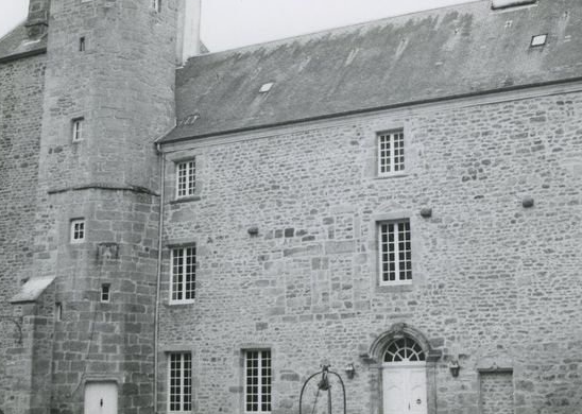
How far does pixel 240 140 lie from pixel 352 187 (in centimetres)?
350

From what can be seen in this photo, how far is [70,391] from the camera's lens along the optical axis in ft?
72.2

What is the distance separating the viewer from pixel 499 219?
757 inches

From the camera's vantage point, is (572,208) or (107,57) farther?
(107,57)

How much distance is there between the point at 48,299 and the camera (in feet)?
73.7

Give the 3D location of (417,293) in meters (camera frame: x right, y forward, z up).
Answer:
(2.77, 19.88, -1.89)

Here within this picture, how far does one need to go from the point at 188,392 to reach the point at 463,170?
880 centimetres

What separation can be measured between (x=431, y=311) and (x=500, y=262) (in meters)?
1.87

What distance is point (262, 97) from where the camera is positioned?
79.1 feet

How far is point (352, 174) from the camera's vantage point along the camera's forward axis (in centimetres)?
2126

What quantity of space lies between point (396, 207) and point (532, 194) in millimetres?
3146

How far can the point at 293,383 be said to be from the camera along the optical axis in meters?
21.2

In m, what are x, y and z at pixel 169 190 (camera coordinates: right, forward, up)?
(-3.12, 24.01, 0.43)

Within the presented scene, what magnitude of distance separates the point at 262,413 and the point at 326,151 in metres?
6.31

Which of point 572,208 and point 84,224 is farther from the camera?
point 84,224

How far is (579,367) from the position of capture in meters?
17.8

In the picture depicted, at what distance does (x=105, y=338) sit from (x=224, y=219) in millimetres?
3984

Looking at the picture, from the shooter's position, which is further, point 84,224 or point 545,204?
point 84,224

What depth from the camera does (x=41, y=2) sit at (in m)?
28.2

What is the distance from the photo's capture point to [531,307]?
1851 cm

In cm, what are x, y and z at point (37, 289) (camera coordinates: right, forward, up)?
(-599, 2246, -195)
